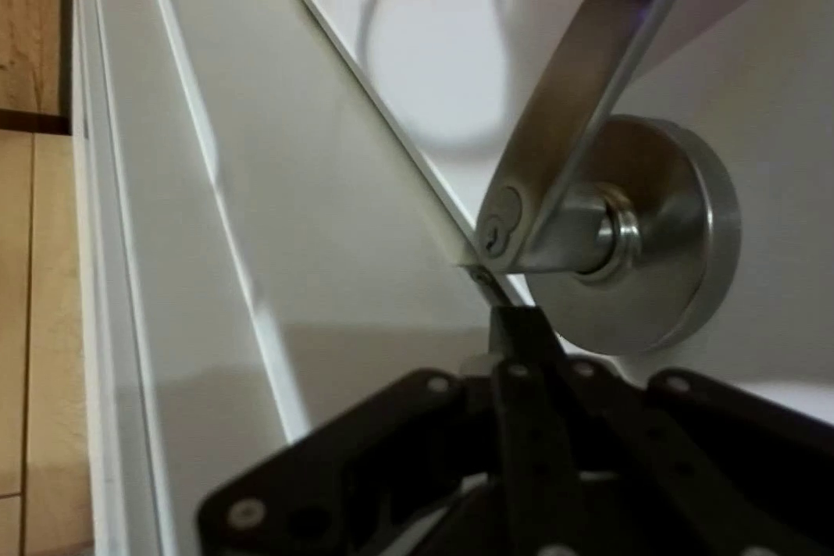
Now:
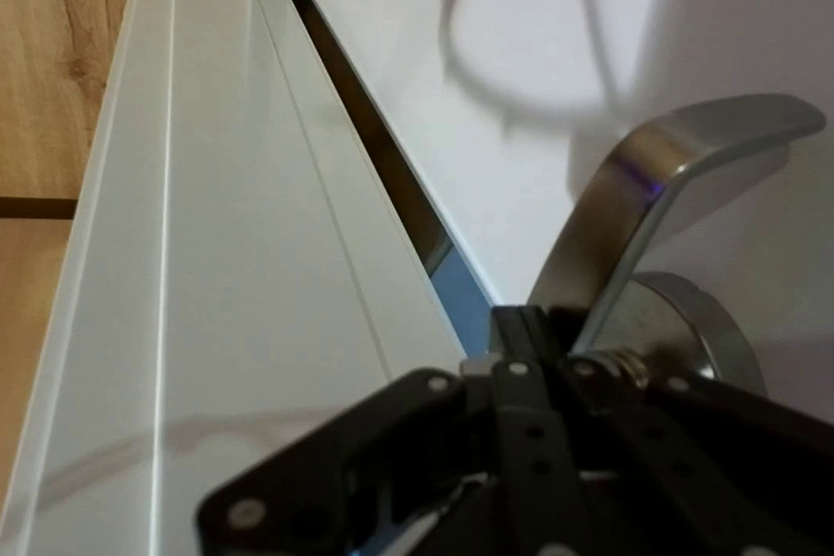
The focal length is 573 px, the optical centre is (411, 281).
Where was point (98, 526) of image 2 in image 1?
[211, 341]
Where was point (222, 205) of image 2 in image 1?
[245, 82]
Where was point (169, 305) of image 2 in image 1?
[223, 163]
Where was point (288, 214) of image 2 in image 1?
[310, 99]
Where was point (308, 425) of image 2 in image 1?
[379, 274]
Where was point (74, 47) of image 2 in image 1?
out of view
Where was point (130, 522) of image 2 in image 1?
[241, 339]
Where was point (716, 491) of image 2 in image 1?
on the gripper
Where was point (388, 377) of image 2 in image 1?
[435, 245]
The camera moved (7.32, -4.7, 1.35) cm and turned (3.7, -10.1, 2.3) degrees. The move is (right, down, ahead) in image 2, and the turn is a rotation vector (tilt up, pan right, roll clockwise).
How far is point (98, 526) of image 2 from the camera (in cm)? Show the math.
Same point in image 1: (211, 341)
Lens distortion: small
Without the rotation = (211, 341) rotated by (-3.7, 10.1, -2.3) degrees = (321, 381)
Parallax in x = 321 - 98 = 223 px
Pixels from centre = 321 - 411 = -90 px
Depth = (focal length · move right - pixels from centre · move ahead) / parallax = (573 · 7.32 - (-90) · 1.35) / 223 = (4194.36 - (-121.5)) / 223 = 4315.86 / 223 = 19.4 cm
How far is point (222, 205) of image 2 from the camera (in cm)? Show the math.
Same point in image 1: (245, 82)
Lens distortion: small
Without the rotation = (245, 82) rotated by (-3.7, 10.1, -2.3) degrees = (346, 133)
Parallax in x = 346 - 222 = 124 px
Pixels from centre = 346 - 411 = -65 px
Depth = (focal length · move right - pixels from centre · move ahead) / parallax = (573 · 7.32 - (-65) · 1.35) / 124 = (4194.36 - (-87.75)) / 124 = 4282.11 / 124 = 34.5 cm
